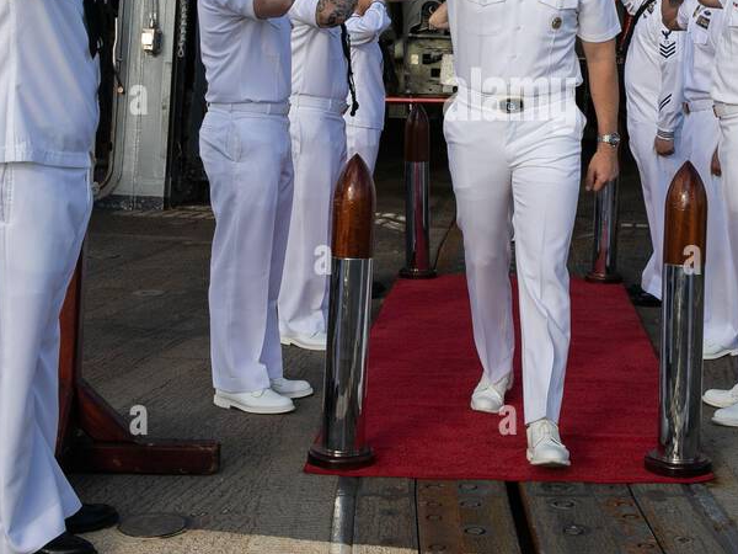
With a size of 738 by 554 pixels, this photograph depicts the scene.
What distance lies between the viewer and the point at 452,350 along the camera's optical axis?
264 inches

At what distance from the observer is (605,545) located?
3991 millimetres

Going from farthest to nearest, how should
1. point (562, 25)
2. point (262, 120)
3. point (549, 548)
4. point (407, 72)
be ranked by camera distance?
1. point (407, 72)
2. point (262, 120)
3. point (562, 25)
4. point (549, 548)

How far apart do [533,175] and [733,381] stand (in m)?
2.20

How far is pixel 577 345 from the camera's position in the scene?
22.6 feet

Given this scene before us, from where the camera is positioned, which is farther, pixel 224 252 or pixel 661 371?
pixel 224 252

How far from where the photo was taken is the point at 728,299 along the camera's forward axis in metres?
7.06

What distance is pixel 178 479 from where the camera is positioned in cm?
473

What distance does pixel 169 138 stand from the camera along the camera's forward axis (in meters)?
11.5

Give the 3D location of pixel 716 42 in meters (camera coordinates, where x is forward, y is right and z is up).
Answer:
(5.79, 1.55, 1.05)

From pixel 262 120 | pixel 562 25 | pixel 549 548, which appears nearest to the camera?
pixel 549 548

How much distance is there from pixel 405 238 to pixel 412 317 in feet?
6.34

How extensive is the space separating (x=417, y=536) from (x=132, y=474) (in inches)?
46.4

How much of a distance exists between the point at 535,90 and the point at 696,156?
2.67m

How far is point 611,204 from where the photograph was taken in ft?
28.4

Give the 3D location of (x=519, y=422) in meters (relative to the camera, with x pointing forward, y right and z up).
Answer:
(5.32, 0.60, -0.58)

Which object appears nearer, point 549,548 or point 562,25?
point 549,548

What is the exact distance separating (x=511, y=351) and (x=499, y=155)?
0.98m

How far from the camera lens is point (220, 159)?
5.65 m

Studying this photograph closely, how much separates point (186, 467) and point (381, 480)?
680 millimetres

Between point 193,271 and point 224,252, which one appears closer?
point 224,252

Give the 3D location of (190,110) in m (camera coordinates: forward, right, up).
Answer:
(11.88, -1.57, 1.48)

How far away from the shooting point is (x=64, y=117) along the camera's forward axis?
3.88m
